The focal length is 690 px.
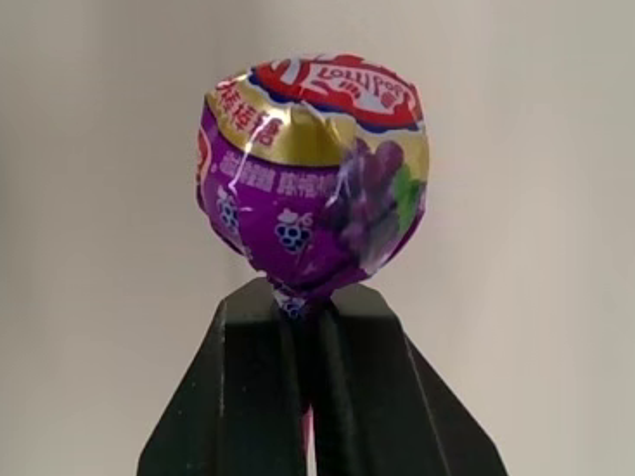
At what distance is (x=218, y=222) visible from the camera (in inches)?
3.08

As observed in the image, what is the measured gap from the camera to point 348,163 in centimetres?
7.4

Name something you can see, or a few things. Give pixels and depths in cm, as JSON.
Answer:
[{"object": "purple lollipop", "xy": [314, 179], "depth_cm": 7.3}]

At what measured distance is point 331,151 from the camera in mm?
73

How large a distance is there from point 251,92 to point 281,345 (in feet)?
0.09

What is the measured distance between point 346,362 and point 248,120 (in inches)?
1.12

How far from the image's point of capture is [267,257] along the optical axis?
0.08 metres

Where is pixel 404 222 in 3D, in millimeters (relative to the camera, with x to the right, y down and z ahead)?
(10, -2, 80)

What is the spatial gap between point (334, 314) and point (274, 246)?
0.46 inches

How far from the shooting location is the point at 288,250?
7.5 cm

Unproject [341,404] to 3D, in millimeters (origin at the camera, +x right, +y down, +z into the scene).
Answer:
(2, 17, 68)

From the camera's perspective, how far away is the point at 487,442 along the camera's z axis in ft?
0.23

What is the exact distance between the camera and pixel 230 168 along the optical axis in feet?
0.25

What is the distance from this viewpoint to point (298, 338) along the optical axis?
8.2 centimetres
